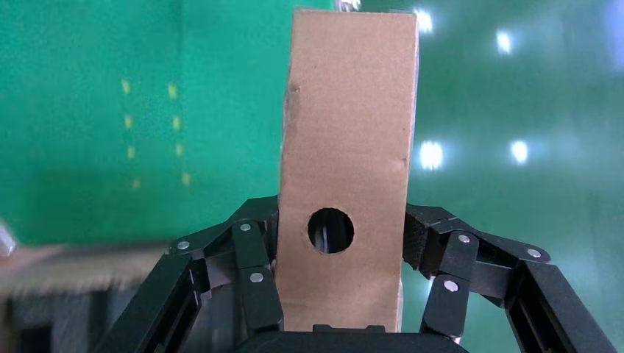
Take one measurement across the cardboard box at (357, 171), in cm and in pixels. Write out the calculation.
Physical size ≈ 4.8 cm
Endpoints: (282, 167), (407, 175)
Size in the image = √((407 - 282)² + (175 - 167)²) = 125 px
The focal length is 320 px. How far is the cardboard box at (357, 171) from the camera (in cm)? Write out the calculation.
Distance from the camera = focal length · physical size / size in the image = 320 · 4.8 / 125 = 12.3 cm
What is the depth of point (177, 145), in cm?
53.1
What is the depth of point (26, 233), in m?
0.457
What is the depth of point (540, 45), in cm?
84.1
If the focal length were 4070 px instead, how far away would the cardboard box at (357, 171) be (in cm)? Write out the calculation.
Distance from the camera = focal length · physical size / size in the image = 4070 · 4.8 / 125 = 156.3 cm
